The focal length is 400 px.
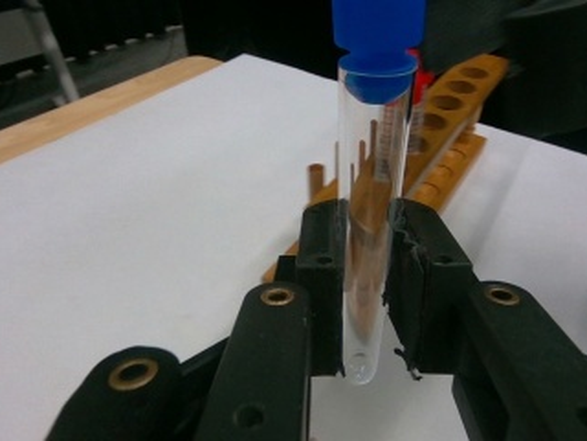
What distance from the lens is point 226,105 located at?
0.43 meters

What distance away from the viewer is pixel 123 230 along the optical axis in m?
0.29

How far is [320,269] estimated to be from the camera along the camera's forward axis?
0.08 metres

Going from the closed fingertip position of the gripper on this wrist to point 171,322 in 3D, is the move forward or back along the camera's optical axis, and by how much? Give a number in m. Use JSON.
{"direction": "forward", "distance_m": 0.126}

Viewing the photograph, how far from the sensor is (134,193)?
1.063 ft

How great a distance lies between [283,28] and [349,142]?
3.918ft

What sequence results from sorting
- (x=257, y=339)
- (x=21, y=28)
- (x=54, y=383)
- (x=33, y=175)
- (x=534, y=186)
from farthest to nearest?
(x=21, y=28) > (x=33, y=175) > (x=534, y=186) > (x=54, y=383) > (x=257, y=339)

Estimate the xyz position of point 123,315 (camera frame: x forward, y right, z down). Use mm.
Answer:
(241, -99, 55)

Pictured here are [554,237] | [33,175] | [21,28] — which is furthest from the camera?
[21,28]

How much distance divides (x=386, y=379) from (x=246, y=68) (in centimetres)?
42.1

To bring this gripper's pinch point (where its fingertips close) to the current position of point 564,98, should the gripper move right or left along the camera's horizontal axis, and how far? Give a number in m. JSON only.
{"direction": "right", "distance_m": 0.028}

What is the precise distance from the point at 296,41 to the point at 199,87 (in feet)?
2.47

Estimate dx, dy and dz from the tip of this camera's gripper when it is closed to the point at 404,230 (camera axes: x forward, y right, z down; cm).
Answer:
(-2.6, 0.4, -0.4)

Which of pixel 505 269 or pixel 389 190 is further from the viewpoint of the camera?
pixel 505 269

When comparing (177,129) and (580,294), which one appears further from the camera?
(177,129)

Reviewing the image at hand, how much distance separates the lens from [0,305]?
248 mm

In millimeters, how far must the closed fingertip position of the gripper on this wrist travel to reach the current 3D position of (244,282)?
158

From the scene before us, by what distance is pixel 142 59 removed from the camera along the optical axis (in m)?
2.11

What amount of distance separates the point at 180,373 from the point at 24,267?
25.8 cm

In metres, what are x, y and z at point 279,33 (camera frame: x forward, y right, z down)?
(1.155, -0.038, -0.540)

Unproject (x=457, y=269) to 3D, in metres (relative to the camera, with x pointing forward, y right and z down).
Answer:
(0.071, 0.030, 0.009)

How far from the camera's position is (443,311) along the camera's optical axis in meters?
0.07

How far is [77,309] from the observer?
24.5cm

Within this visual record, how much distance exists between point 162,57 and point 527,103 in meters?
2.33

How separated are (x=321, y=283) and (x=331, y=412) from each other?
0.474ft

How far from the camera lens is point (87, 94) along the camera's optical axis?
180.2 cm

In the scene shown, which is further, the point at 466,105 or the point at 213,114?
the point at 213,114
